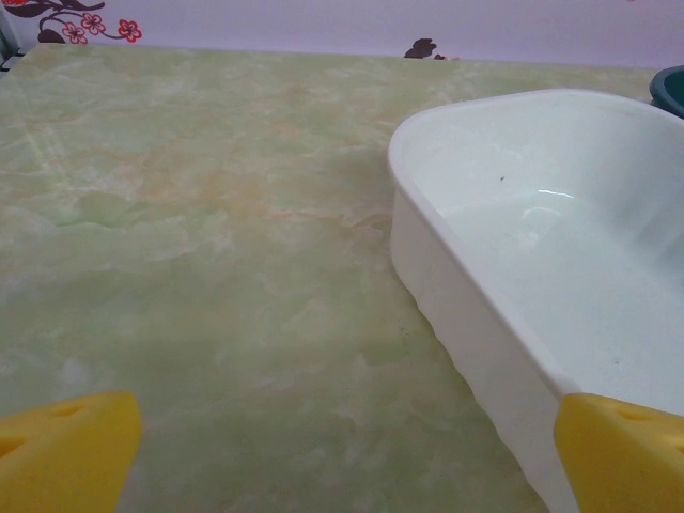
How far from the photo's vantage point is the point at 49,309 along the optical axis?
184 mm

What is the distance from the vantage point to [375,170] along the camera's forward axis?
0.887 ft

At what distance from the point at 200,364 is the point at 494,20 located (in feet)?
1.388

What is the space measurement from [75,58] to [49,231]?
8.26 inches

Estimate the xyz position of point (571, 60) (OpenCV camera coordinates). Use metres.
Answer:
(0.246, -0.210, 0.447)

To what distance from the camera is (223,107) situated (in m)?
0.308

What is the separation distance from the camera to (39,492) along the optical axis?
6.5 cm

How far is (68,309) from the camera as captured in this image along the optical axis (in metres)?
0.185

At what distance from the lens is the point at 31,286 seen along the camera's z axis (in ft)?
0.626

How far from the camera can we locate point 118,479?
0.087 meters

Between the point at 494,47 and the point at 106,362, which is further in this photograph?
the point at 494,47

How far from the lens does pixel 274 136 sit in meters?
0.288

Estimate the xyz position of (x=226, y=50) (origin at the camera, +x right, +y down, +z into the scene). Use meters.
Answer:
(-0.104, -0.183, 0.373)

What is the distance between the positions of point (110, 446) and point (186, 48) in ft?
1.229

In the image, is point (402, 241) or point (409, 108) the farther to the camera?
point (409, 108)

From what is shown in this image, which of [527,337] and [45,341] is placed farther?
[45,341]

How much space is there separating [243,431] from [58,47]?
373 mm
